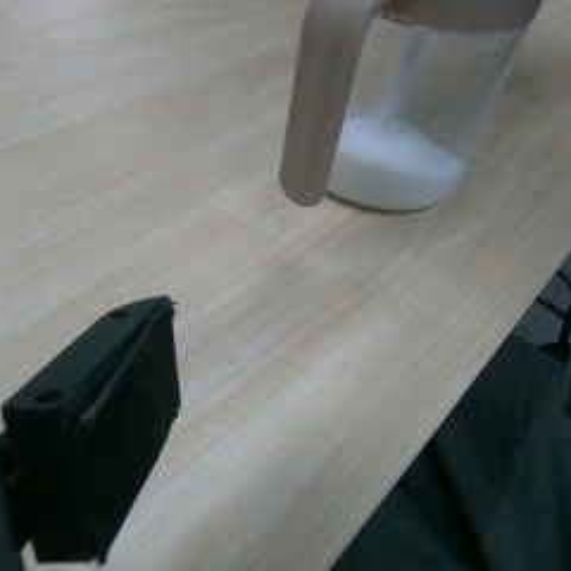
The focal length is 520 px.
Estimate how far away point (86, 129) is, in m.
0.214
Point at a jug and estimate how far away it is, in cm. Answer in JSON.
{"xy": [384, 127], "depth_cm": 18.2}
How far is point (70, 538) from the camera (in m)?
0.064
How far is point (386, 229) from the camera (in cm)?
20.6
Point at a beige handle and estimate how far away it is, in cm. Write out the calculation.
Location: (310, 141)
Edges: (292, 87), (347, 104)
Size in pixels = sqrt((347 - 292)^2 + (104 - 87)^2) = 58 px
Actual size ≈ 1.7 cm
Distance = focal length * actual size / size in pixels = 520 * 1.7 / 58 = 15.2 cm
